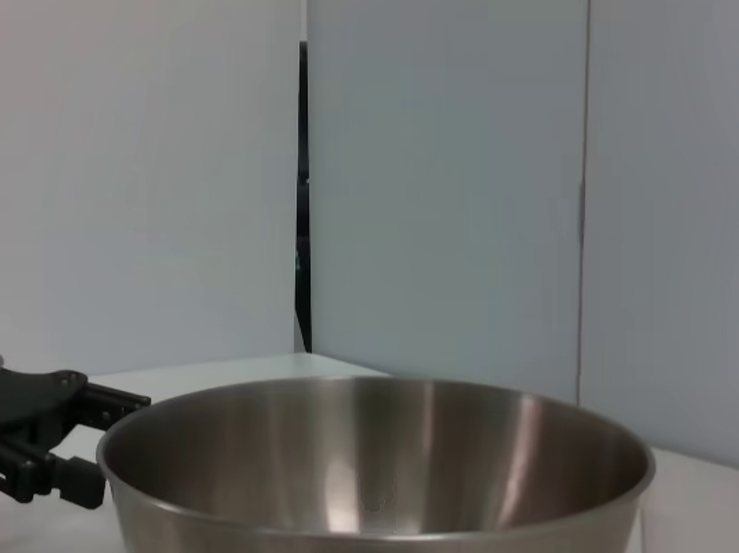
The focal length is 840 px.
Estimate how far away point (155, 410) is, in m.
0.404
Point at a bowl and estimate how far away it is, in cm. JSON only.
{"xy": [373, 494], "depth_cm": 44.3}
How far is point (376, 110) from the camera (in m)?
0.921
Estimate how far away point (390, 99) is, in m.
0.902
